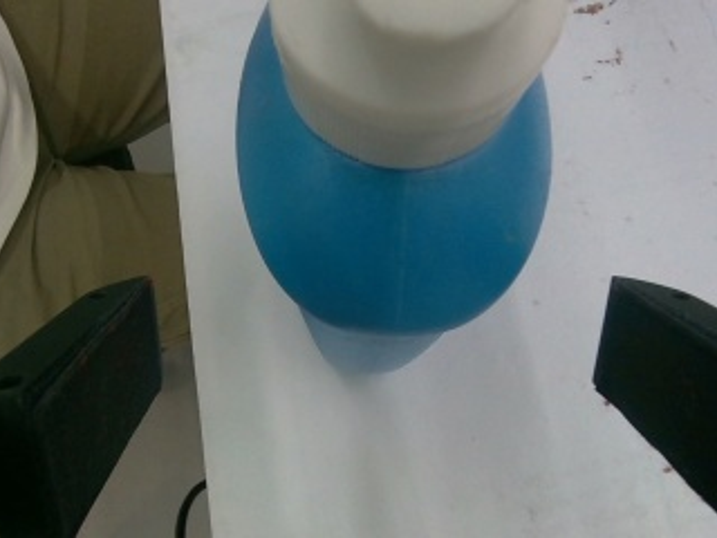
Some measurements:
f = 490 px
Of pixel <92, 438> and pixel <339, 415>, the one farther from the camera is pixel <339, 415>.
In the real scene, pixel <92, 438> and pixel <534, 142> are separated by 7.8 cm, point to point.
The z-distance from the camera to pixel <534, 214> is 7.6 cm.
Measured from the camera, the farther of pixel <178, 184> and pixel <534, 142> is pixel <178, 184>.
